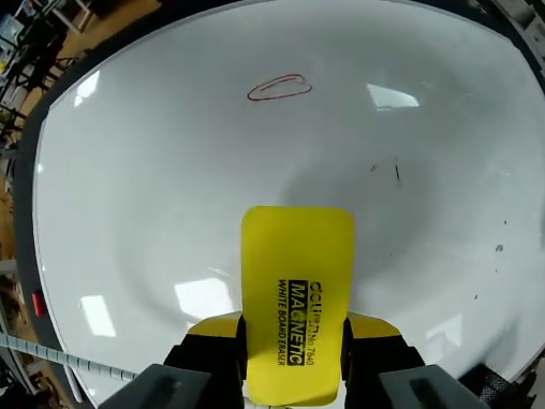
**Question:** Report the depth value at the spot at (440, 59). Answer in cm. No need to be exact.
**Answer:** 16 centimetres.

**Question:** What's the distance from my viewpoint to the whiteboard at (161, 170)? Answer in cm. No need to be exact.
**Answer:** 17 centimetres.

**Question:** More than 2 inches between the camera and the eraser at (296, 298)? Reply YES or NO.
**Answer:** YES.

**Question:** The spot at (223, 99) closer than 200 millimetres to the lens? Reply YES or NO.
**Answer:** YES.

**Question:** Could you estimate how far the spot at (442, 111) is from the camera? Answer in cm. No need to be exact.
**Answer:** 15 centimetres.

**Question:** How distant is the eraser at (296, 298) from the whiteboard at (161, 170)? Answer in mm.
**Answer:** 149 millimetres.

